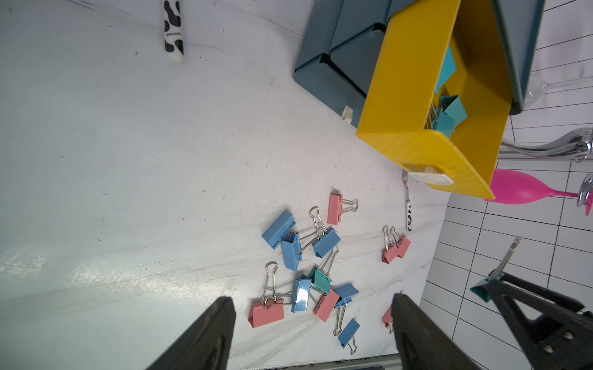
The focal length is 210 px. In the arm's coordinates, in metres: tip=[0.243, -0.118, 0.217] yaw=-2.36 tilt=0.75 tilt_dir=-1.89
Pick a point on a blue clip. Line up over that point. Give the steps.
Blue clip: at (276, 233)
Spot straight below the gripper: (198, 210)
Gap right in the image ≈ 0.097 m
Gap up in the image ≈ -0.044 m
Image right, in the arm's axes = (cos(yaw), sin(yaw)) = (cos(-2.36), sin(-2.36)) = (-0.710, -0.704)
Image up, in the arm's axes = (-sin(yaw), cos(yaw)) = (0.704, -0.710)
Move = gap right * image right + gap up * image up = 0.097 * (-0.710, -0.704) + (-0.044) * (0.704, -0.710) = (-0.100, -0.037) m
New position = tip + move = (0.243, -0.118) + (-0.100, -0.037) = (0.143, -0.155) m
Length of the move = sqrt((-0.100)^2 + (-0.037)^2) = 0.107 m
Lined up already (within 0.02 m)? 0.107 >= 0.02, so no
